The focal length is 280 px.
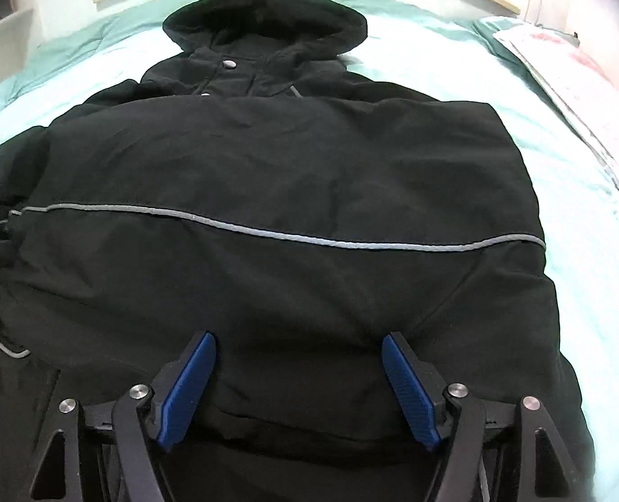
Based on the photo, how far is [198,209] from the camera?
0.138 m

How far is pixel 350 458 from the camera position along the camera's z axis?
0.093 metres

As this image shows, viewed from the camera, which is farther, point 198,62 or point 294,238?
point 198,62

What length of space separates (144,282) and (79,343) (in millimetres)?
52

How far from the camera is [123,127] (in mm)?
157

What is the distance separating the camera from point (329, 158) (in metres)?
0.163

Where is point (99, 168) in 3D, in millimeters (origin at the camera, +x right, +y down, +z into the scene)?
(-144, -60, 145)

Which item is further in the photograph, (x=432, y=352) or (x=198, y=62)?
(x=198, y=62)

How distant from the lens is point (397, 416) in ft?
0.317

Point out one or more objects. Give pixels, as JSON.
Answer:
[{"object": "hood", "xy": [267, 15]}]

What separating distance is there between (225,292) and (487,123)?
20.7cm

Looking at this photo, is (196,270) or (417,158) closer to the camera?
(196,270)

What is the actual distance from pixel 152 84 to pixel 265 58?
5.02 inches

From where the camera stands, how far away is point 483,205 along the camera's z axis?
14.1 centimetres

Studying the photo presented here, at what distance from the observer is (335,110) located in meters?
0.184

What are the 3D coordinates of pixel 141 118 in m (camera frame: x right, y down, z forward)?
(-0.125, -0.102, 0.163)

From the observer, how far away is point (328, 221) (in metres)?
0.140

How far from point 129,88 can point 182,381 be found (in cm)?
28.6
